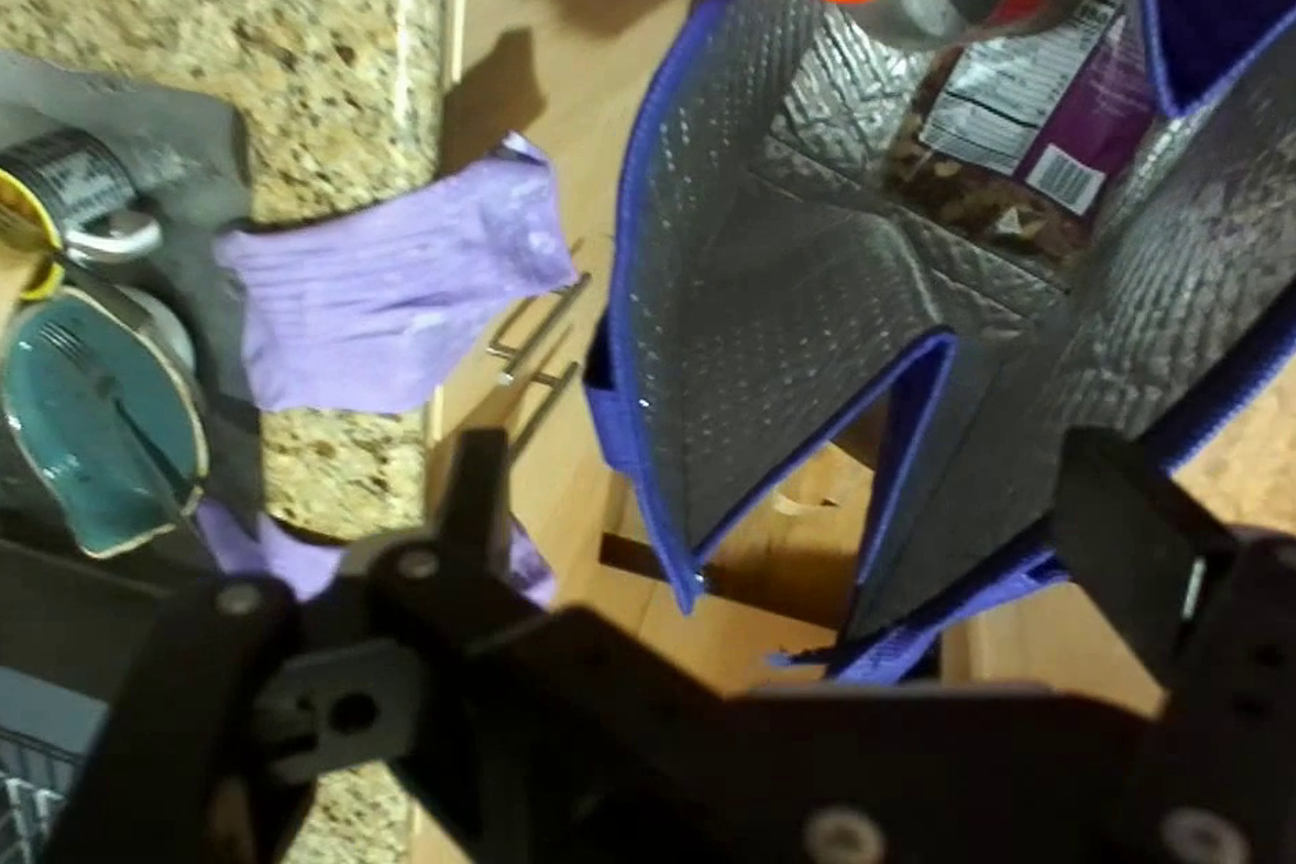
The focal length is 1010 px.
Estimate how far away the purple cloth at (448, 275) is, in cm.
55.1
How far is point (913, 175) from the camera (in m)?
0.58
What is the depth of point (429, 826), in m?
0.72
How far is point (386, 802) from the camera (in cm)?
70.7
